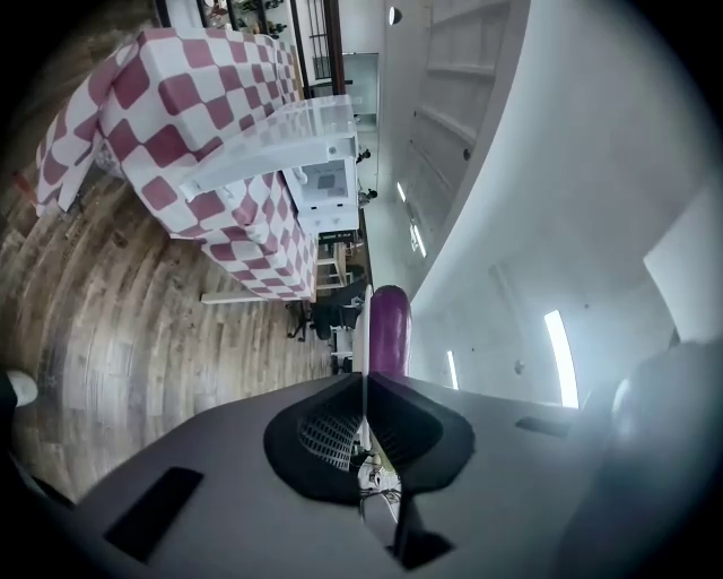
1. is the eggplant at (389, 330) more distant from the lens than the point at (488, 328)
No
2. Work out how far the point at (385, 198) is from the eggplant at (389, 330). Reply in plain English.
Somewhere around 21.0 feet.
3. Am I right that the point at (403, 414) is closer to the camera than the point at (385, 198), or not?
Yes
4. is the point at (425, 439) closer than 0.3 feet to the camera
Yes
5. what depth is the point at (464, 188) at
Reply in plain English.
Maybe 4.9 feet.
